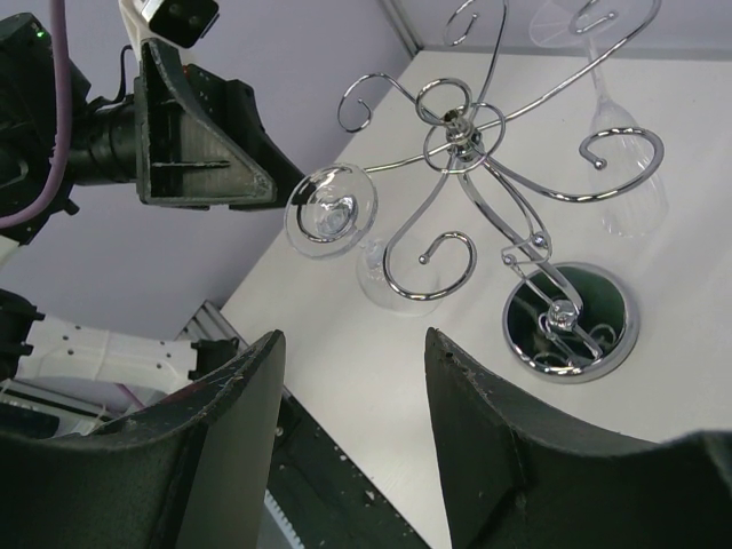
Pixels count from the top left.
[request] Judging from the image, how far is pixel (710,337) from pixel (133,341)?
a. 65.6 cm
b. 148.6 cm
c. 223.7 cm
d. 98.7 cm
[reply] a
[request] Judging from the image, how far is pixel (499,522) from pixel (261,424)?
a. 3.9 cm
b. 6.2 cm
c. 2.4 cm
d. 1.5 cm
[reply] b
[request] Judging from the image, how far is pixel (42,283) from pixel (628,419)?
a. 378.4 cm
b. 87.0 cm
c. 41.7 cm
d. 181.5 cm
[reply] b
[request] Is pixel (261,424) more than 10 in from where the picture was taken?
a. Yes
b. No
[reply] b
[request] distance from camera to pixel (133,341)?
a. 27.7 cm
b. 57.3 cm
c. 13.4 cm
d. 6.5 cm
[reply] b
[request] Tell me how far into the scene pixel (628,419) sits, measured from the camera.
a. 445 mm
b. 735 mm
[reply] a
